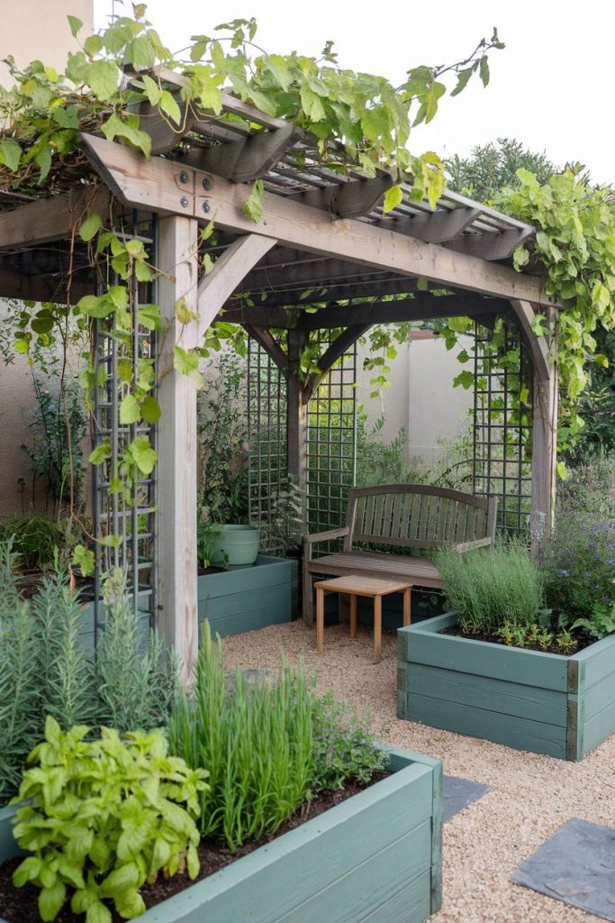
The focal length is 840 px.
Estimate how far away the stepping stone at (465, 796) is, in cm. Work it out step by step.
Edge pixels: (446, 775), (446, 822)
Real span ≈ 18.6 cm
Span in the image = 822 − 775 = 47 px
Depth = focal length × real span ÷ span in the image = 840 × 18.6 ÷ 47 = 332.4 cm
